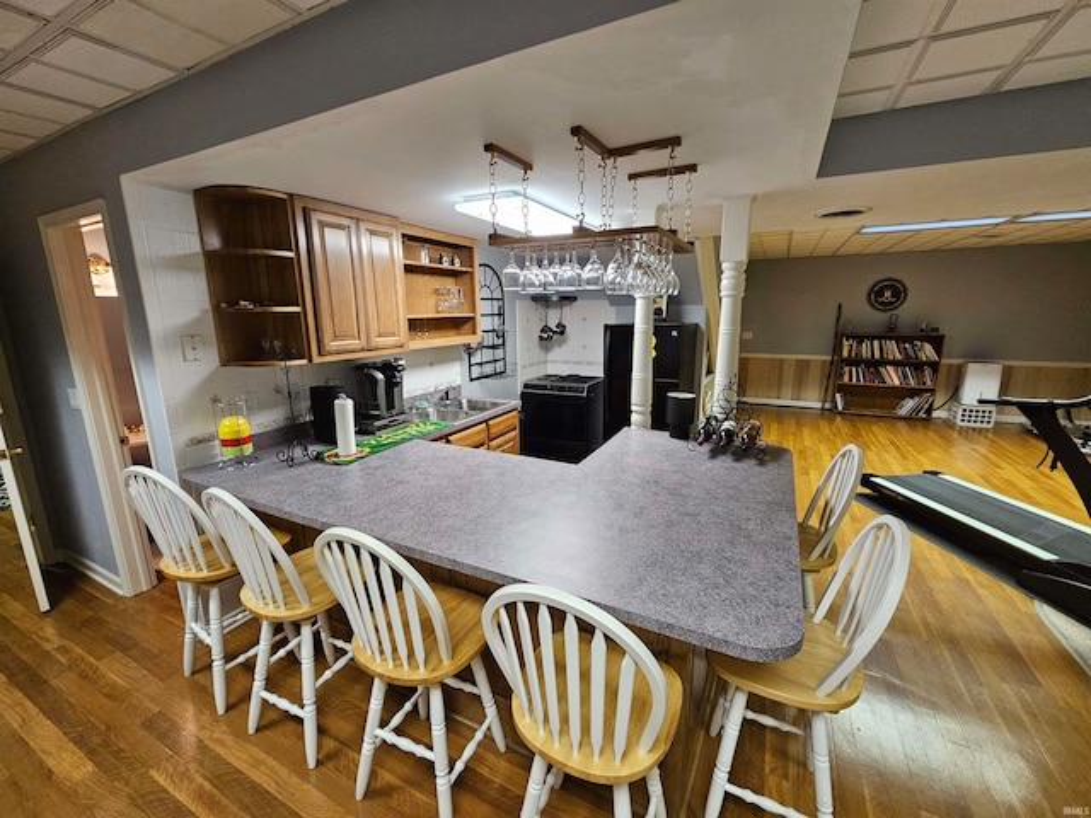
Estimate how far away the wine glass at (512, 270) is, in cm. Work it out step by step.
Endpoints: (513, 250), (512, 290)
Actual span ≈ 18.9 cm
Span in pixels = √((513 − 512)² + (290 − 250)²) = 40 px
Focal length ≈ 450 px
Depth = focal length × actual span ÷ span in pixels = 450 × 18.9 ÷ 40 = 212.6 cm
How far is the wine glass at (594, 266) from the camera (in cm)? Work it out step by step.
Endpoints: (594, 248), (591, 290)
Actual span ≈ 19.2 cm
Span in pixels = √((594 − 591)² + (290 − 248)²) = 42 px
Depth = focal length × actual span ÷ span in pixels = 450 × 19.2 ÷ 42 = 205.7 cm
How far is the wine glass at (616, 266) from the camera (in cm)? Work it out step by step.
Endpoints: (619, 244), (622, 294)
Actual span ≈ 22.7 cm
Span in pixels = √((622 − 619)² + (294 − 244)²) = 50 px
Depth = focal length × actual span ÷ span in pixels = 450 × 22.7 ÷ 50 = 204.3 cm
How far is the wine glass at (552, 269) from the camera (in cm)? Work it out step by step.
Endpoints: (550, 253), (553, 291)
Actual span ≈ 17.9 cm
Span in pixels = √((553 − 550)² + (291 − 253)²) = 38 px
Depth = focal length × actual span ÷ span in pixels = 450 × 17.9 ÷ 38 = 212.0 cm
